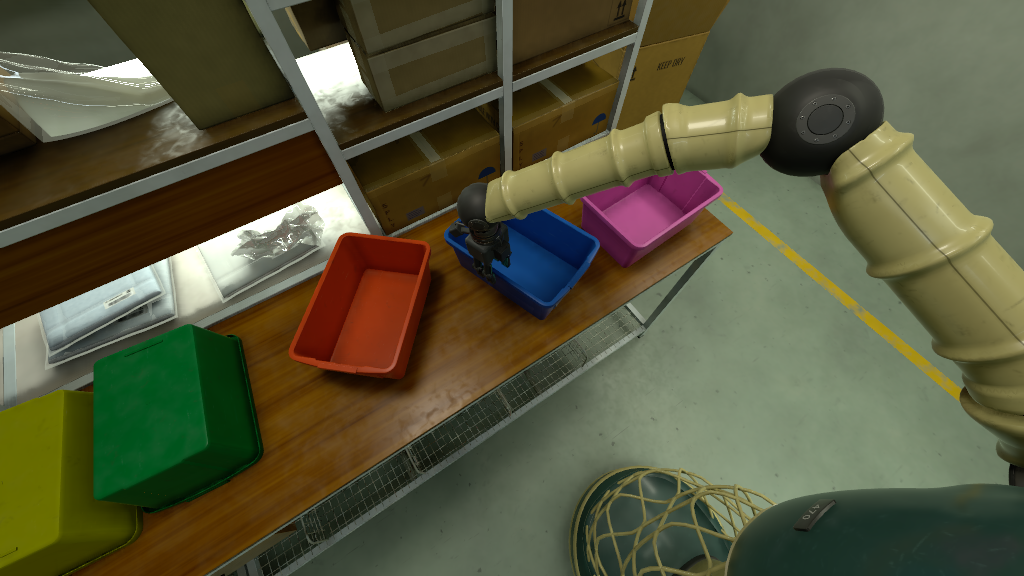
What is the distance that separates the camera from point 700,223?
45.54 inches

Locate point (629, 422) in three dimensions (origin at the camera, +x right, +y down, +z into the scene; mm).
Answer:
(529, 605, 1688)

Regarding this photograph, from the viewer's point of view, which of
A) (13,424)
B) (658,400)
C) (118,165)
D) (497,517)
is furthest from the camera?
(658,400)

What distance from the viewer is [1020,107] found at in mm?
1577

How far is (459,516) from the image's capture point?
151.2 cm

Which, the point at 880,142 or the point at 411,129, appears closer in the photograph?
the point at 880,142

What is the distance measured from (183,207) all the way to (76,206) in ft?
0.453

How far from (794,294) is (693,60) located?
4.337 feet

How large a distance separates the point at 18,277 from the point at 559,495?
5.389 feet

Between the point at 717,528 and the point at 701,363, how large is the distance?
73.1 cm

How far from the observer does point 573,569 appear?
1397 mm

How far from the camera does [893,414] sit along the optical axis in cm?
171.0

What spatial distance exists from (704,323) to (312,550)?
1955 mm

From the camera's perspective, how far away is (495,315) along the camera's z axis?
3.299 ft

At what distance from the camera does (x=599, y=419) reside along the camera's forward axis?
169.3 cm

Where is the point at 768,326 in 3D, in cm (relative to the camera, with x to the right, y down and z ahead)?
(130.9, 19.6, 191.3)

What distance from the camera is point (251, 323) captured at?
99.1cm

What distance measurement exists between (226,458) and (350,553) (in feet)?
3.154

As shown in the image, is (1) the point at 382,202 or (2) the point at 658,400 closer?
(1) the point at 382,202

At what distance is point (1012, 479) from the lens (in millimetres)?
441

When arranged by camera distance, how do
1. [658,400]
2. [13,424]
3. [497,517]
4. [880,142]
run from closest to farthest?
[880,142] → [13,424] → [497,517] → [658,400]

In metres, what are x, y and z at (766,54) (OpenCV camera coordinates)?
(1.543, -1.415, 2.272)

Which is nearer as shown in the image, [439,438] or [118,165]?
[118,165]
